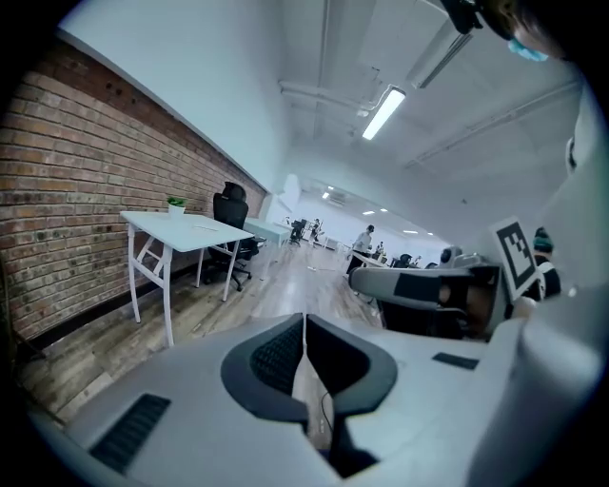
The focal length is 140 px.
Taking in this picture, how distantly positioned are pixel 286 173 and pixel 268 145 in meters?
1.244

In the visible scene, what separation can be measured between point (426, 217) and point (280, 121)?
441.2 cm

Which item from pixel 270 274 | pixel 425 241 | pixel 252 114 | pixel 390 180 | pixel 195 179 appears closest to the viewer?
pixel 195 179

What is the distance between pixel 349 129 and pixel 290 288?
3.123 meters

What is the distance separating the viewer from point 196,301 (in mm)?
1125

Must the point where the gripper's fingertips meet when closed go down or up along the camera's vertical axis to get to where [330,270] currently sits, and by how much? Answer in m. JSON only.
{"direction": "down", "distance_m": 0.734}

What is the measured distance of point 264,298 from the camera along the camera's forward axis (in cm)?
166.3

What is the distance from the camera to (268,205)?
11.055 ft

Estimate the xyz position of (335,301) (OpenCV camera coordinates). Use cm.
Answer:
(49.1, 96.0, 222.2)

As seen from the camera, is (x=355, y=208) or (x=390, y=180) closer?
(x=390, y=180)

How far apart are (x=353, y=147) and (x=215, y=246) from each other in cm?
380.0

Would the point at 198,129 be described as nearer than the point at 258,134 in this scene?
Yes

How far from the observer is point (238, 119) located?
44.67 inches

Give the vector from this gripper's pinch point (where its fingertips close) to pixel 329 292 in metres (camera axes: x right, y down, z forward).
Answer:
(0.440, 0.851, 2.425)

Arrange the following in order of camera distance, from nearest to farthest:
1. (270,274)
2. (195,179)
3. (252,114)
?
1. (195,179)
2. (252,114)
3. (270,274)

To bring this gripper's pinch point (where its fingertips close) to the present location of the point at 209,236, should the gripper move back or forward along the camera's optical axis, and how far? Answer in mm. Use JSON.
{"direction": "forward", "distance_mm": 627}

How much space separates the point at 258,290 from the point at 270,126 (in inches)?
96.65

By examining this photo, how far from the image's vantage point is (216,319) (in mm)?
1057

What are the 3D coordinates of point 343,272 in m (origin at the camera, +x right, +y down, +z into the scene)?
(1.159, 0.900, 4.284)

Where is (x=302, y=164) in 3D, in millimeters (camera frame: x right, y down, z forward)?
(-78, -1963, 3286)

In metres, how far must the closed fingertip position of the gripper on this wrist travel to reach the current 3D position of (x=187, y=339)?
1.242

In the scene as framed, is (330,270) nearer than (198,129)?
No

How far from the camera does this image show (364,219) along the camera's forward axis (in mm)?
5396

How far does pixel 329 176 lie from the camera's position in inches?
130.90

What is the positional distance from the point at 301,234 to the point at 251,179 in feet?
10.940

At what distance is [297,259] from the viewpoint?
3.937 m

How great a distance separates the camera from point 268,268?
2.610 metres
